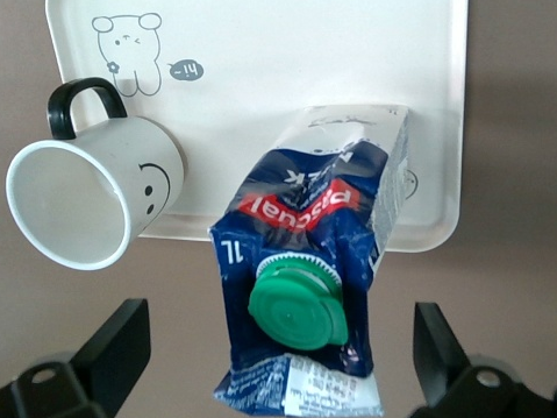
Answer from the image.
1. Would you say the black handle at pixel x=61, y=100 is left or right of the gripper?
left
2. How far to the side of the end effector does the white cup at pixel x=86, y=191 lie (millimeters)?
left by 169 millimeters
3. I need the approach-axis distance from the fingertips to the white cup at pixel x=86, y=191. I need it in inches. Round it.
8 inches
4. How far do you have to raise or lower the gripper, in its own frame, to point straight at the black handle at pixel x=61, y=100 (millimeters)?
up by 76 millimeters
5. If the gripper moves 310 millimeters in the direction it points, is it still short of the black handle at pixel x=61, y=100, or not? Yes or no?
no
